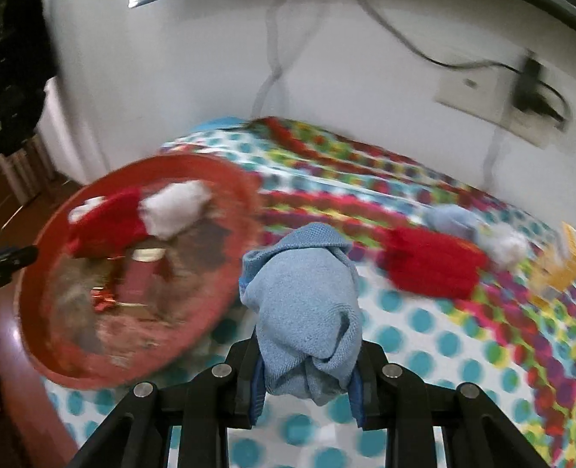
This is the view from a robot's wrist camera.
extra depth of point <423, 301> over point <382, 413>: 15 cm
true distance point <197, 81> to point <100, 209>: 37 cm
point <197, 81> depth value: 47 cm
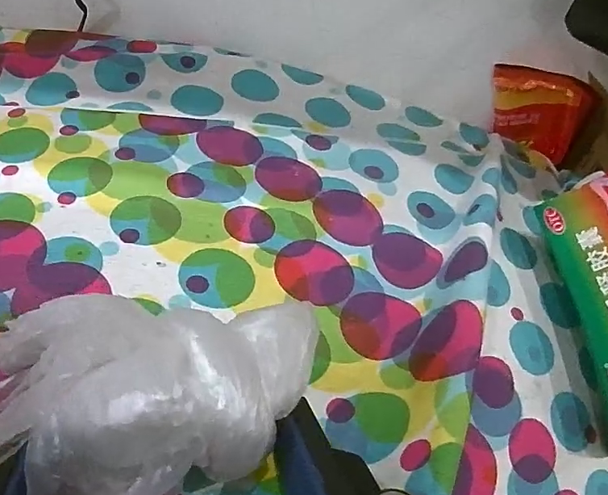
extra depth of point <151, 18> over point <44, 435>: 16 cm
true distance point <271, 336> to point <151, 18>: 21 cm
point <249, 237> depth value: 17 cm
